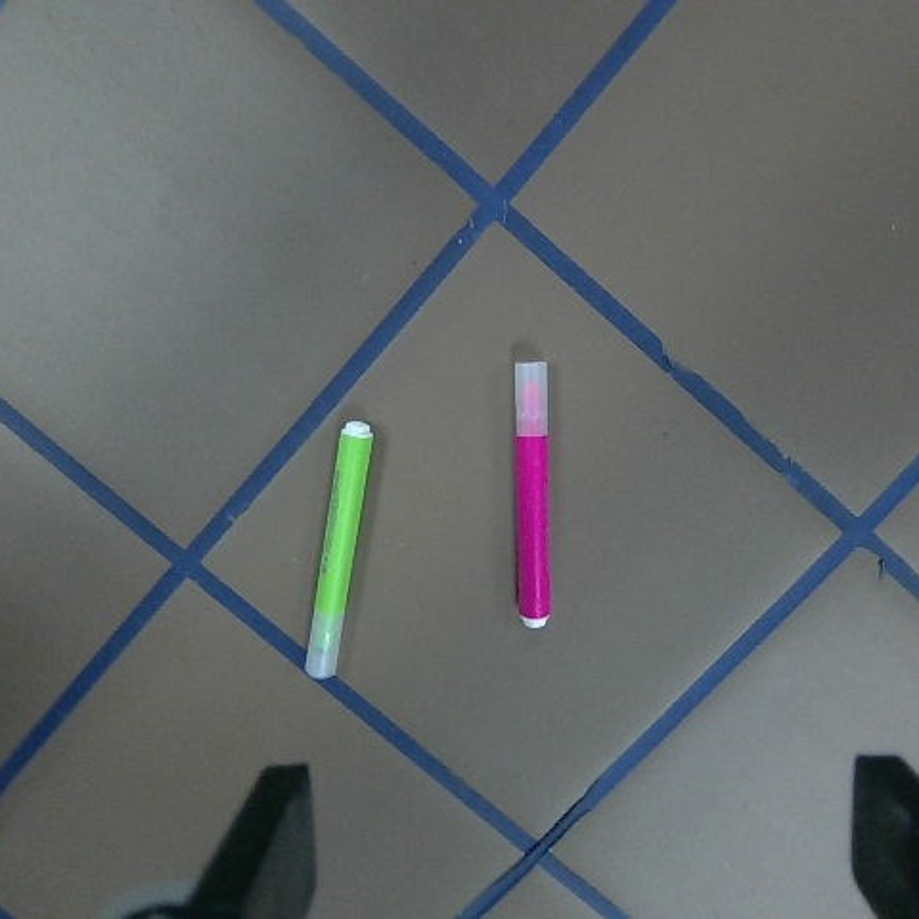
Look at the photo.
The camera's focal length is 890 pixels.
the pink pen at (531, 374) distance (gripper tips) (centimeters): 27.7
